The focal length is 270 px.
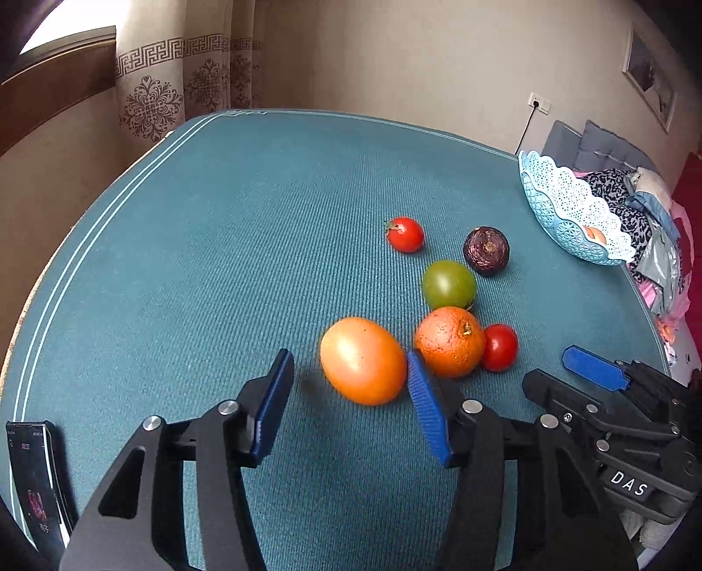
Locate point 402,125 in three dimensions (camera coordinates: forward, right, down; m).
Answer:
(0.434, 0.102, -0.306)

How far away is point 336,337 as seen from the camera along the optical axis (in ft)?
0.385

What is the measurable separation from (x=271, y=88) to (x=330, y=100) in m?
0.316

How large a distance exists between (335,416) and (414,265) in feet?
0.397

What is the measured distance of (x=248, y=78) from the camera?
72.7cm

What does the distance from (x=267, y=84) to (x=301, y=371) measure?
144.5cm

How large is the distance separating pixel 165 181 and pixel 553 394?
0.362m

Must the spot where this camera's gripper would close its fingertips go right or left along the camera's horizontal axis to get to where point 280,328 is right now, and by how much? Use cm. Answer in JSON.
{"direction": "left", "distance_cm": 3.7}

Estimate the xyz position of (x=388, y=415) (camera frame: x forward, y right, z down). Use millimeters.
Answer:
(127, 21, 65)

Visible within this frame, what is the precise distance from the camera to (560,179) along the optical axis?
312 mm

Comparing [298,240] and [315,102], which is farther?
[315,102]

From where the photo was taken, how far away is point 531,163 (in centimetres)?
30.4

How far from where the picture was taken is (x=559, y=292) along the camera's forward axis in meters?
0.207

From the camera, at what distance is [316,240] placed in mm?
193

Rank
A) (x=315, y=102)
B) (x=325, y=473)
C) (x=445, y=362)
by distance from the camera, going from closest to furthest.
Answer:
1. (x=325, y=473)
2. (x=445, y=362)
3. (x=315, y=102)

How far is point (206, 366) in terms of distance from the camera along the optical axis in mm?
126

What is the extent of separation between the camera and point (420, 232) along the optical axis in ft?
0.621

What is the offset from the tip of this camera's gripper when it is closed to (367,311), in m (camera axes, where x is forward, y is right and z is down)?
(0.034, 0.013, -0.021)

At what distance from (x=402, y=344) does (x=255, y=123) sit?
379 millimetres

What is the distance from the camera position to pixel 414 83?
1.057m

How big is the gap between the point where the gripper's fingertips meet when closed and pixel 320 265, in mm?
72

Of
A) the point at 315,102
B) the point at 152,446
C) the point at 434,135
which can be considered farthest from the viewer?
the point at 315,102

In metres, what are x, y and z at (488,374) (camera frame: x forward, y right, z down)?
(0.148, 0.089, 0.054)

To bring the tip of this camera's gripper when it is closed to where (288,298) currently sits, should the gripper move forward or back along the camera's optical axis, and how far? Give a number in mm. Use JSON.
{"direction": "forward", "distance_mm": 30}

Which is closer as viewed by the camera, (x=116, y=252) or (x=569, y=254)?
(x=116, y=252)

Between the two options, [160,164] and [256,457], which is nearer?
[256,457]
